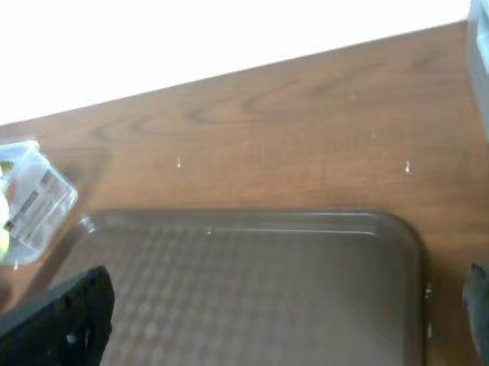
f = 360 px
What direction, left or right, puts the gripper in line with the tray at 252,287? Answer in a sentence. Relative to the gripper, the tray at 252,287 is on the left.
Forward distance along the gripper's axis, fingertips to the tray at 252,287? No need to be exact. Answer in a sentence. In the gripper's forward direction, the gap from the tips to the tray at 252,287 measures 0.18 meters.
